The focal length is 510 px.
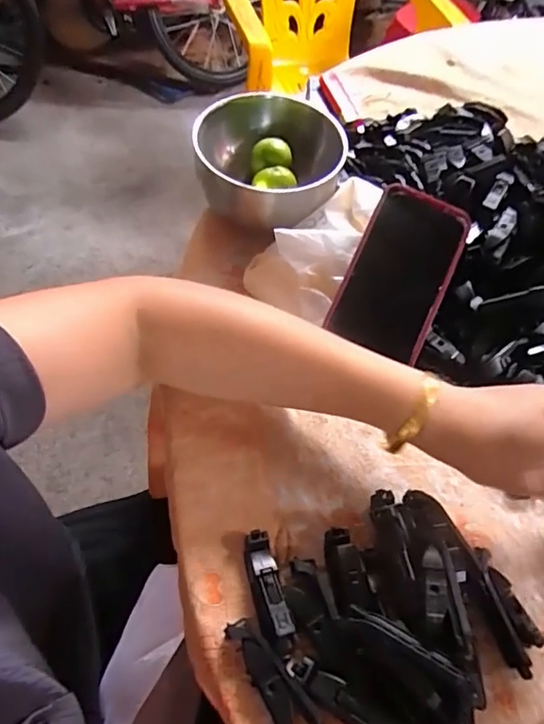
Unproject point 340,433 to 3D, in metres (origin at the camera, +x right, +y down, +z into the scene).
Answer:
(0.051, 0.054, 0.377)

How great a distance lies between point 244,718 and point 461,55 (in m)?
0.72

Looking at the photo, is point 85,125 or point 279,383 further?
point 85,125

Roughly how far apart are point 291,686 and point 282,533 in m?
0.09

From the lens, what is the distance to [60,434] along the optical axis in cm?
112.3

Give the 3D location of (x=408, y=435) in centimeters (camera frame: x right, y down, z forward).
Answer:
(8.4, 4.6, 31.3)

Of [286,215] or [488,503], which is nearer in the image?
[488,503]

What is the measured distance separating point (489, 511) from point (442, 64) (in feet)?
1.81

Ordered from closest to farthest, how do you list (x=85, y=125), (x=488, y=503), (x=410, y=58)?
(x=488, y=503)
(x=410, y=58)
(x=85, y=125)

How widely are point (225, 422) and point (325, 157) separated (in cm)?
25.0

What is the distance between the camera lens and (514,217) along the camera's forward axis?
43.7 centimetres

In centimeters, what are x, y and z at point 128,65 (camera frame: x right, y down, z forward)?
(-45.8, -93.7, 164.9)

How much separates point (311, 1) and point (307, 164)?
1.06 metres

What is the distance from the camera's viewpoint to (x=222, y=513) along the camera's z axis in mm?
336

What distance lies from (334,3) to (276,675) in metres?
1.47

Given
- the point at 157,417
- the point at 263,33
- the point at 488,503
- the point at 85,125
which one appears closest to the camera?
the point at 488,503

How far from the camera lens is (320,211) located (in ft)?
1.40

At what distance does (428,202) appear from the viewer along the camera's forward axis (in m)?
0.42

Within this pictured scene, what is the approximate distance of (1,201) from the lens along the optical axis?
1.42 meters

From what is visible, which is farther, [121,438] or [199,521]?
[121,438]

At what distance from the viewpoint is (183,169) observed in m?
1.63

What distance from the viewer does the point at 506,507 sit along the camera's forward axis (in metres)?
0.36

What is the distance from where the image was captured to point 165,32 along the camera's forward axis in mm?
1627
